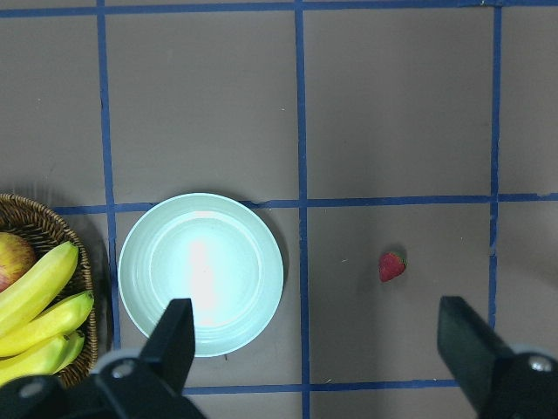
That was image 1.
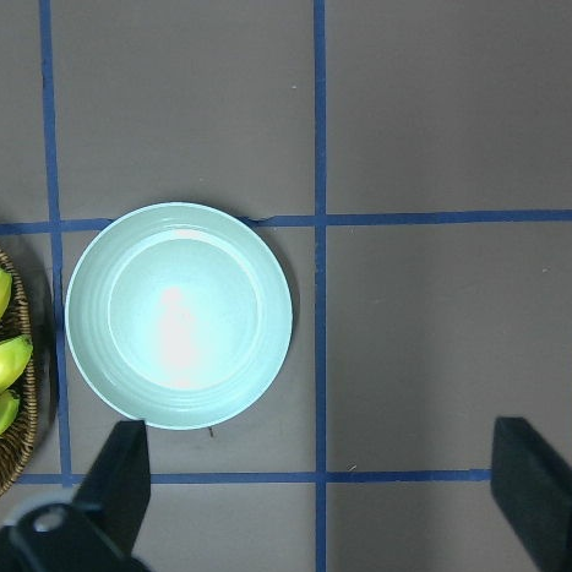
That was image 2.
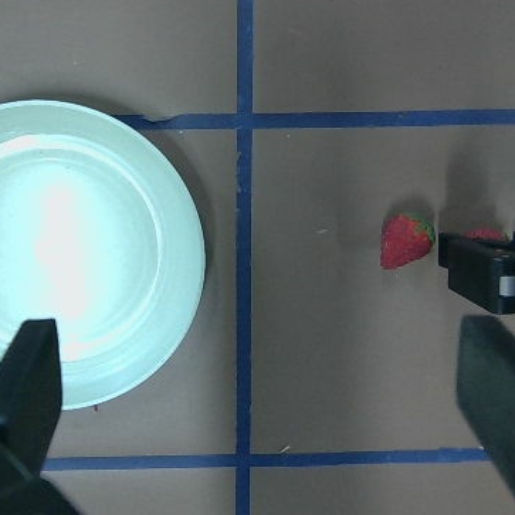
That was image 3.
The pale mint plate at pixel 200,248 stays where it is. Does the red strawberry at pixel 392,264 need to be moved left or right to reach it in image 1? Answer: Left
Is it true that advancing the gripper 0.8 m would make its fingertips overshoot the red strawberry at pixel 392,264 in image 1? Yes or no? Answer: Yes
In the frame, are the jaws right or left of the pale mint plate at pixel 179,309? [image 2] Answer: Right
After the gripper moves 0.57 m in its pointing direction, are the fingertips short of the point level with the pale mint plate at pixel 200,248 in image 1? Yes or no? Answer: No
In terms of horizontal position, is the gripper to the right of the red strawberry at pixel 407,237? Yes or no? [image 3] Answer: No
